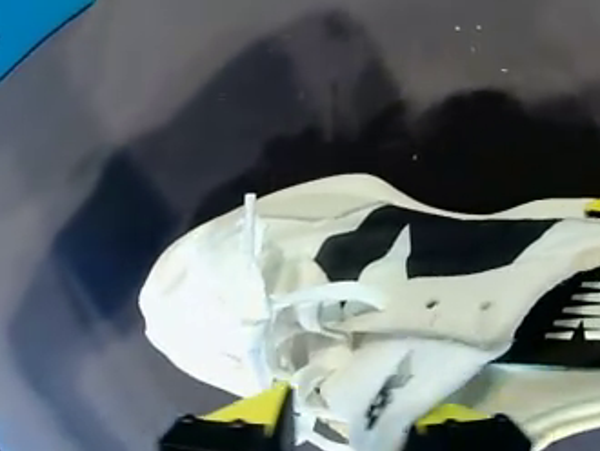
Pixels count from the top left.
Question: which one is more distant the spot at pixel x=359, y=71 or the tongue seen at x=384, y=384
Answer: That's the spot at pixel x=359, y=71.

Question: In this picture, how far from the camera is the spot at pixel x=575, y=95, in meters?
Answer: 0.154 m or so.

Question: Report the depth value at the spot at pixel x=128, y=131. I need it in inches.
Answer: 9.6 in from the camera.

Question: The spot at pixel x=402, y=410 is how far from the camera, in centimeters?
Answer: The camera is 9.2 cm from the spot at pixel x=402, y=410.

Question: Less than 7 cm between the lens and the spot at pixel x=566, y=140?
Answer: No

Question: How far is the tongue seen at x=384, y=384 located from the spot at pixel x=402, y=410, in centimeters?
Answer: 0.9 cm

